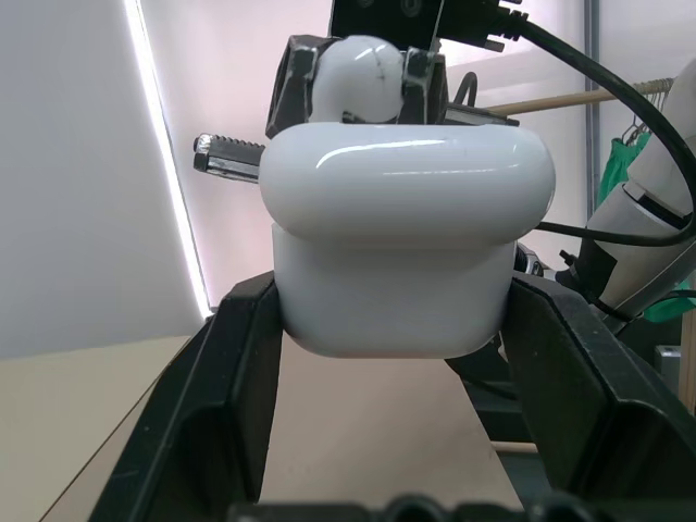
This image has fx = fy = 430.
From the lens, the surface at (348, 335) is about 9cm away.
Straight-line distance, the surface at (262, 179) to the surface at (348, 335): 4cm.
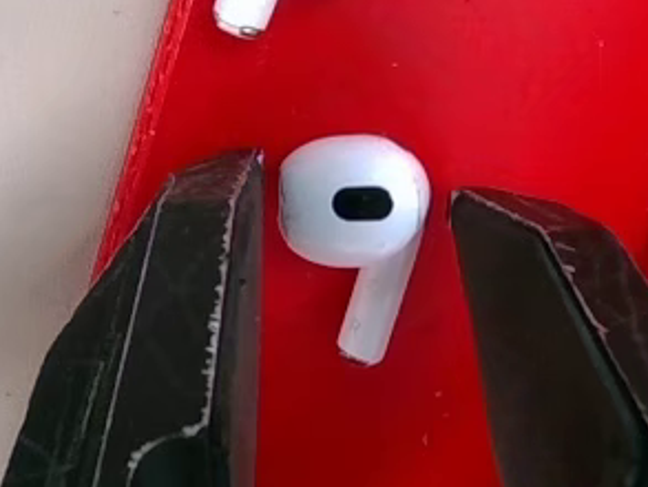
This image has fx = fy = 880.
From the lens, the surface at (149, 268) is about 7cm away.
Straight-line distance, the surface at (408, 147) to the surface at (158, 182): 3cm.
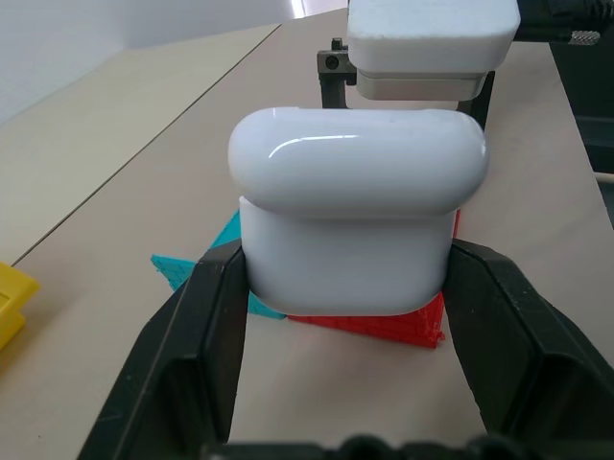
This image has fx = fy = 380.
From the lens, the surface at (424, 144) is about 7cm away.
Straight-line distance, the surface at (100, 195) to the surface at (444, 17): 32cm.
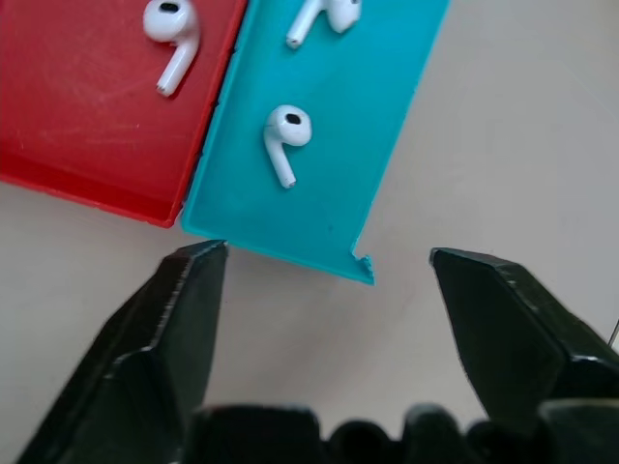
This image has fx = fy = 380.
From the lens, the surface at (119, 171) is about 14cm away.
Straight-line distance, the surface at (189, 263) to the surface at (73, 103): 9cm.
